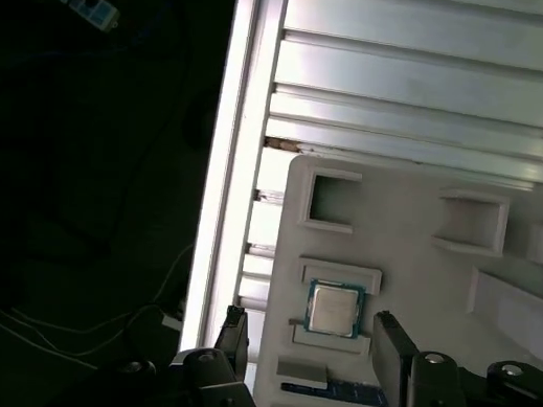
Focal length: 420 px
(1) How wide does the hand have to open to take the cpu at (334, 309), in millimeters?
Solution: about 37 mm
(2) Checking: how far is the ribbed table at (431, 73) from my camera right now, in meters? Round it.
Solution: about 0.30 m
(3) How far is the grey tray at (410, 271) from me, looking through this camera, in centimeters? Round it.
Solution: about 30 cm
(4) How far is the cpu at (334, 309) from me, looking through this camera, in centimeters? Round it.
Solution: about 28 cm
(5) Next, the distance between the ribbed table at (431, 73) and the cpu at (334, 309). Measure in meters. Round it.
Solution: about 0.18 m
